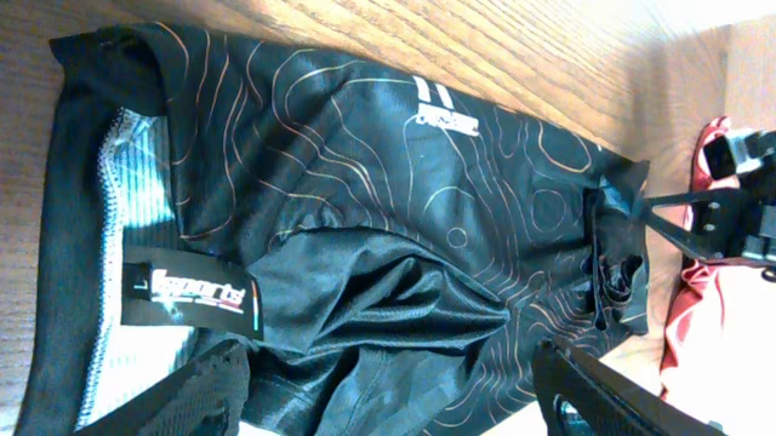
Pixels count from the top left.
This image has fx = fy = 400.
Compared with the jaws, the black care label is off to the left.
